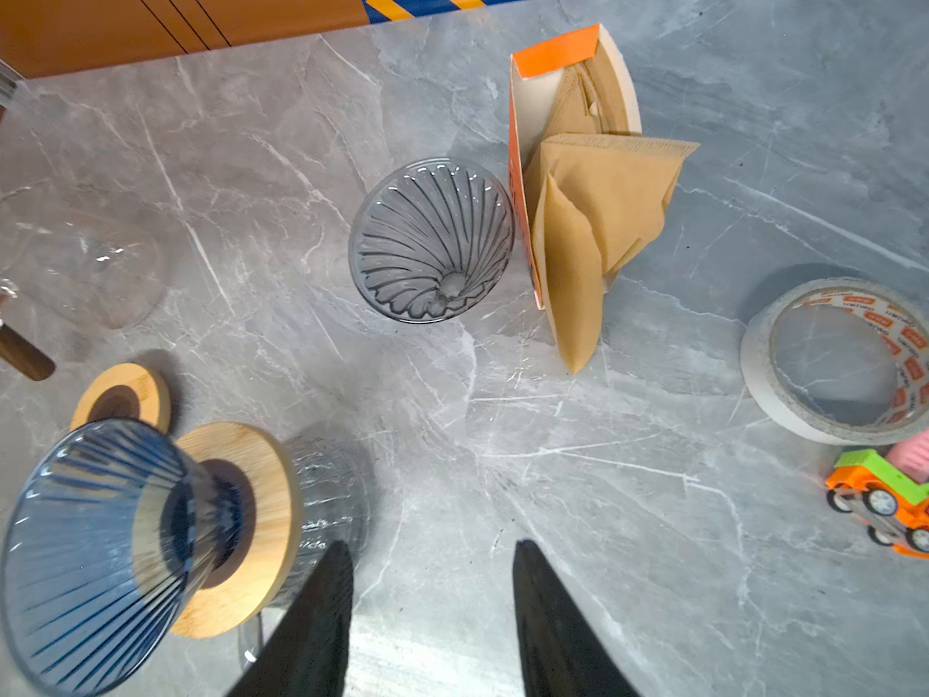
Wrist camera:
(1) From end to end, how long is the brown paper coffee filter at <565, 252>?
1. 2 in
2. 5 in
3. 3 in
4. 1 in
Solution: 2. 5 in
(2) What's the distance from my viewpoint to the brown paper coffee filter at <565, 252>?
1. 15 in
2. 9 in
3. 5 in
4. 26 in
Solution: 2. 9 in
